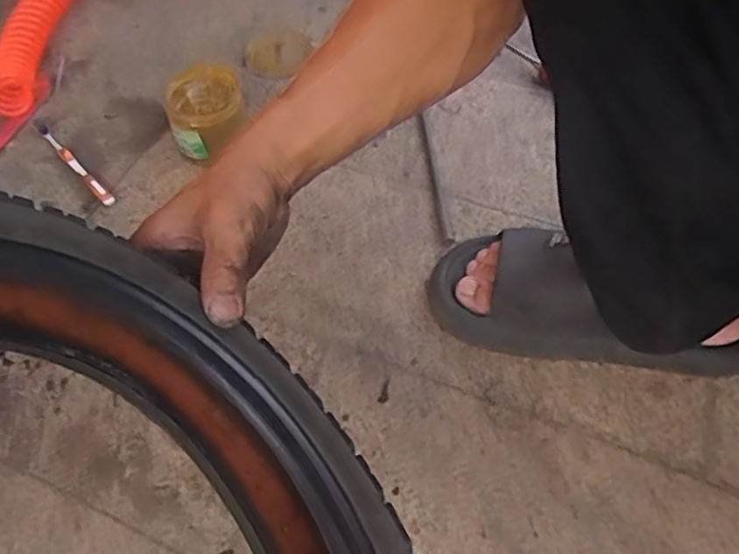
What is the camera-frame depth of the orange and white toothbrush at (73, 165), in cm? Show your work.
Opposite edges: (34, 123), (113, 205)
True span parallel to the image plane ≈ 12.7 cm
Span in pixels = √((113 − 34)² + (205 − 123)²) = 114 px
Focal length ≈ 630 px
Depth = focal length × true span ÷ span in pixels = 630 × 12.7 ÷ 114 = 70.2 cm
